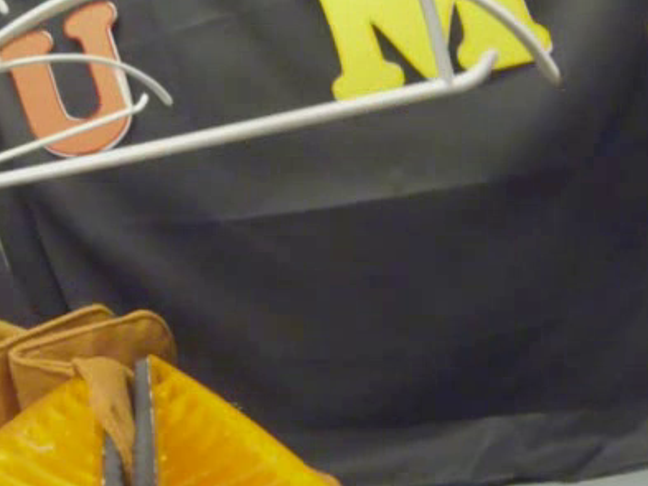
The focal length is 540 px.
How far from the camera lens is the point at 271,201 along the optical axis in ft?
2.96

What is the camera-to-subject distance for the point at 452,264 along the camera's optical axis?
893 millimetres

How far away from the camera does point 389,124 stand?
81.6cm

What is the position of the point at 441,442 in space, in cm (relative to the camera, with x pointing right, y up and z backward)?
(30.4, -51.0, -112.1)

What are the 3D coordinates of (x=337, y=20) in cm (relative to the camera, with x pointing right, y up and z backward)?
(4.1, 38.4, -76.6)

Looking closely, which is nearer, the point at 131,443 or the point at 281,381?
the point at 131,443

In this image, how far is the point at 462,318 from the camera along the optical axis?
3.075 feet

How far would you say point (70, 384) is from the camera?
125mm

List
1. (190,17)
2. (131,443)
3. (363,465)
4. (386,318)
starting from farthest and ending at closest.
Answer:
(363,465)
(386,318)
(190,17)
(131,443)

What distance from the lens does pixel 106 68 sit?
87.6cm

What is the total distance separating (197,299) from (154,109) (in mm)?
424

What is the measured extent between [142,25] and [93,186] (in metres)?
0.38

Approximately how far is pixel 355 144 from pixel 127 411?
76.0 centimetres

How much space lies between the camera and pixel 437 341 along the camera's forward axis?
0.97 metres

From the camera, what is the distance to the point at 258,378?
1.07 metres

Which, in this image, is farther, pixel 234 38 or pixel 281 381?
pixel 281 381

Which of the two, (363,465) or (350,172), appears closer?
(350,172)

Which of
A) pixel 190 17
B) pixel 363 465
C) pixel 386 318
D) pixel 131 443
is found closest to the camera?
pixel 131 443

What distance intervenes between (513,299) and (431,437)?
0.43 meters

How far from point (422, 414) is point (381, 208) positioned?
52.6 centimetres

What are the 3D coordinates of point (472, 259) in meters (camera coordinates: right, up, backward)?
(0.257, -0.039, -0.884)

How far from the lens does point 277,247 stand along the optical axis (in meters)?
0.94

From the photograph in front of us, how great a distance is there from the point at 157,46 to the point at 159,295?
0.55m
